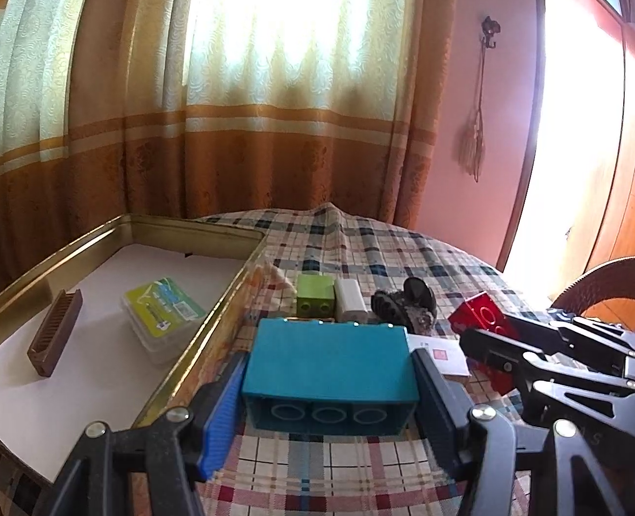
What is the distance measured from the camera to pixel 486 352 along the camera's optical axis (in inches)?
5.55

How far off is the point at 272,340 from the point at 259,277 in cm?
18.2

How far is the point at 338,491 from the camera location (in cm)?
12.4

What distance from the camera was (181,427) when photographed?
0.220 ft

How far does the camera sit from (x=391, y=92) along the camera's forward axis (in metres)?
0.636

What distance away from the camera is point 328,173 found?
29.15 inches

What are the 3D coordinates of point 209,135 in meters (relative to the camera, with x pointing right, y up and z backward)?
(-0.262, 0.297, -0.650)

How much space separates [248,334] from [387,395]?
170 millimetres

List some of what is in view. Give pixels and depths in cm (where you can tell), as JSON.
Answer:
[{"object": "large blue brick", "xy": [331, 372], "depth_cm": 10.3}, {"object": "red brick", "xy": [483, 320], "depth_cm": 16.1}, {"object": "gold tin box", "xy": [221, 296]}, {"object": "brown comb-like bar", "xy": [55, 332]}, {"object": "green label", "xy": [162, 313], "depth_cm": 19.4}]

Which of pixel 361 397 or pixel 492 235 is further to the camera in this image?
pixel 492 235

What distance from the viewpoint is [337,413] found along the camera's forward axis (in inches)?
3.92

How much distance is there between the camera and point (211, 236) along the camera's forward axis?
32.1cm

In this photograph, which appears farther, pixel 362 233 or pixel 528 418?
pixel 362 233

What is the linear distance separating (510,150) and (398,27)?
1.979 feet

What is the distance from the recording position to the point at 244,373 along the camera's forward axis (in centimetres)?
10.4

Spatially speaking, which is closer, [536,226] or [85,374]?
[85,374]

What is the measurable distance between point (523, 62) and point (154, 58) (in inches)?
45.86

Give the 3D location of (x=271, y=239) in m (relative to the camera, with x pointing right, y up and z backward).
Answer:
(-0.065, 0.027, -0.418)
